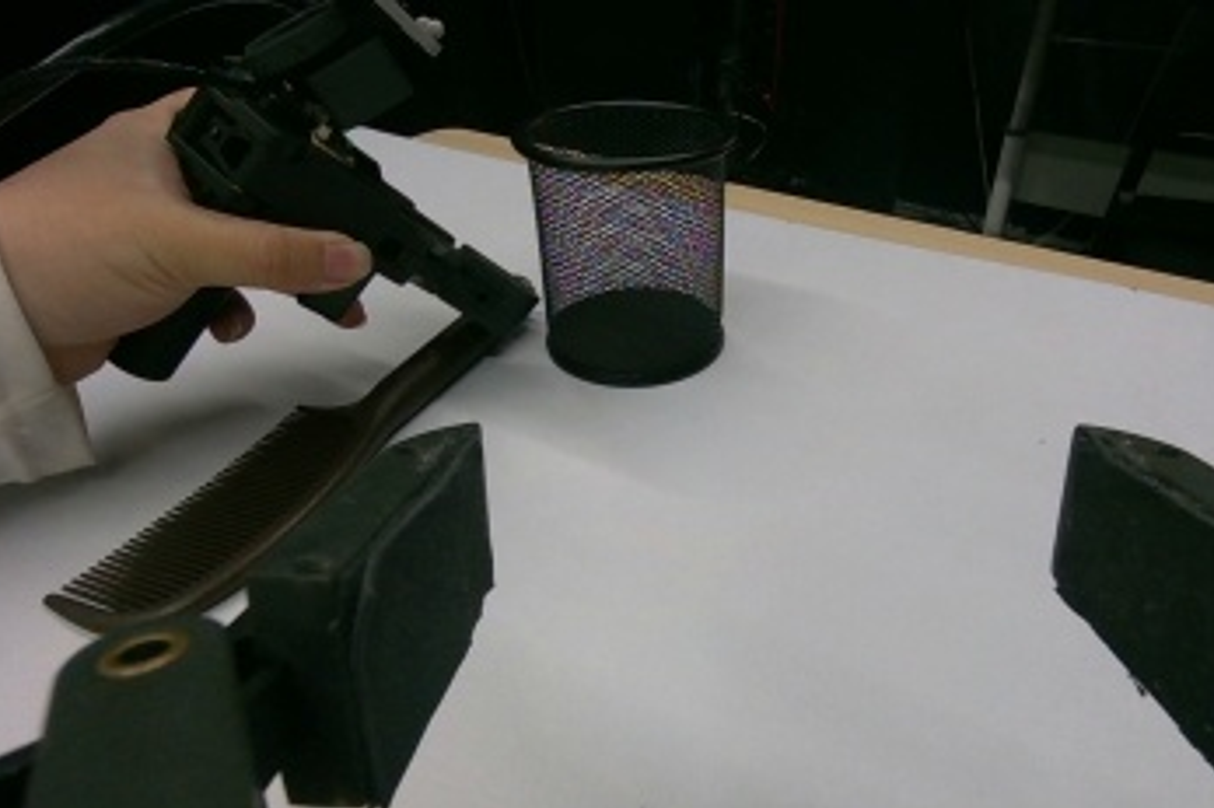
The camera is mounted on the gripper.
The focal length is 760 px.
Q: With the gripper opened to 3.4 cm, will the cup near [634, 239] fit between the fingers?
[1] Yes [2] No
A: 2
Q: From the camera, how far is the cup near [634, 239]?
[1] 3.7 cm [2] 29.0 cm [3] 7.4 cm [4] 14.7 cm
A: 2
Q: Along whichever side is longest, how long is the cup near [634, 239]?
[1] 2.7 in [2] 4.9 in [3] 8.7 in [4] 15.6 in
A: 2
